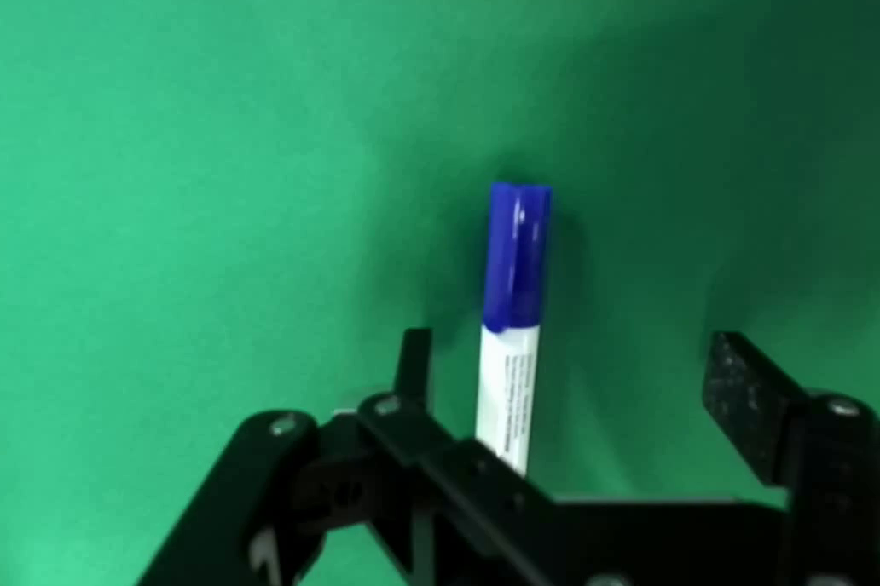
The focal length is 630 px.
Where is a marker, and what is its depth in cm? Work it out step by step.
Location: (508, 334)
Endpoints: (481, 326), (538, 330)
Size in the image = √((538 - 481)² + (330 - 326)²) = 57 px
Real size ≈ 1.5 cm
Depth = focal length · real size / size in the image = 630 · 1.5 / 57 = 16.6 cm
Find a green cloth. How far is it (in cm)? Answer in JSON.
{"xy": [212, 149], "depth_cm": 16.4}
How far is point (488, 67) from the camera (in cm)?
16.0
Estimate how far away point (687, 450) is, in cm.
19.1
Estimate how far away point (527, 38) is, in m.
0.159
